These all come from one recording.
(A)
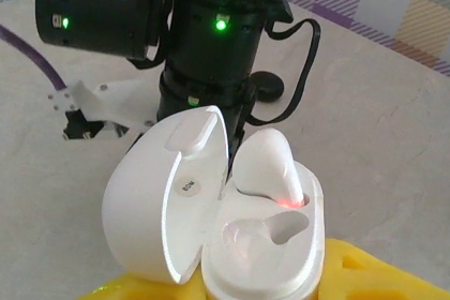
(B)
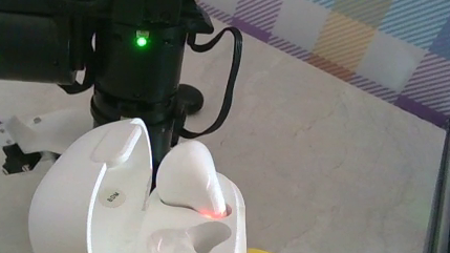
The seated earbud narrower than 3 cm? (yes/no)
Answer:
Yes.
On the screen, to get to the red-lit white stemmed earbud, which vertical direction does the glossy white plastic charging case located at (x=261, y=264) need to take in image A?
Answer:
Up.
